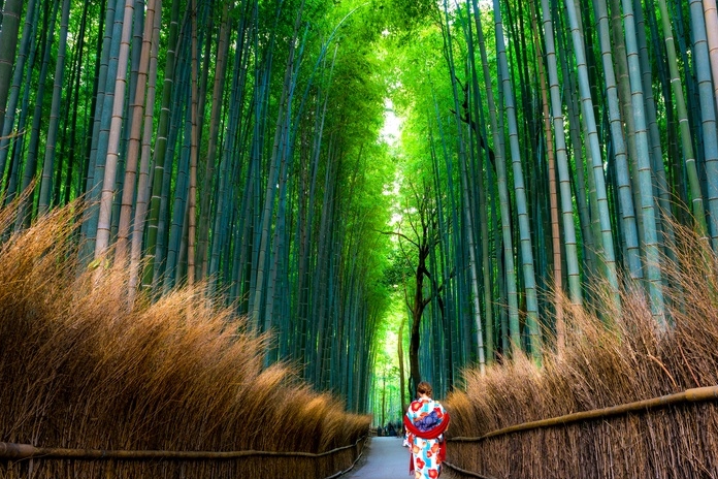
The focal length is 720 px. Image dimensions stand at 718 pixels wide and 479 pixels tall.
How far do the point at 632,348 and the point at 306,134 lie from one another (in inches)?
310

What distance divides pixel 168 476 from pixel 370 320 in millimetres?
18876

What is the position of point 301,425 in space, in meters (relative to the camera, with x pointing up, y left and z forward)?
(-1.74, 0.53, 6.76)

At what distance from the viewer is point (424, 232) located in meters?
14.8

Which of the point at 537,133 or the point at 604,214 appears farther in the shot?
the point at 537,133

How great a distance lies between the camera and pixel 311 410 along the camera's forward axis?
705 cm

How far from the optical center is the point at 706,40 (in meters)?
3.56

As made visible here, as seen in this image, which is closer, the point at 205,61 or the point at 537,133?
the point at 205,61

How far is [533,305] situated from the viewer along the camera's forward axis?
566cm

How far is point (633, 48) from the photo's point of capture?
427 cm

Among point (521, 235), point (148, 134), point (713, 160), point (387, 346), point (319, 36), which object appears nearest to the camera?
point (713, 160)

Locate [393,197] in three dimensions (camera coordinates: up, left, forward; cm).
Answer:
(97, -81, 1670)

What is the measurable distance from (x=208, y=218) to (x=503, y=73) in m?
2.92

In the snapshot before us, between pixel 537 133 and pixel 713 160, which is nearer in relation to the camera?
pixel 713 160

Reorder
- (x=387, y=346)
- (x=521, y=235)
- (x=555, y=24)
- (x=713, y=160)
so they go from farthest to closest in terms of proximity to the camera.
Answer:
(x=387, y=346) → (x=555, y=24) → (x=521, y=235) → (x=713, y=160)

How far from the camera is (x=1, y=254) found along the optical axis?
2058 mm

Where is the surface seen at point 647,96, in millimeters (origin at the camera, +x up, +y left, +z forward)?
(953, -1924, 4736)

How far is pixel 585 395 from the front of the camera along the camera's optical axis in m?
3.46

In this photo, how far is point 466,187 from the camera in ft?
28.8

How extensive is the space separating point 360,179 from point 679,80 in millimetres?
8695

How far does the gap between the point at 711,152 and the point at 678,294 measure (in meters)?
1.39

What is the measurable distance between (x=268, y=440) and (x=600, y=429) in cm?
299

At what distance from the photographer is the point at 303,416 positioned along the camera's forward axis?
672cm
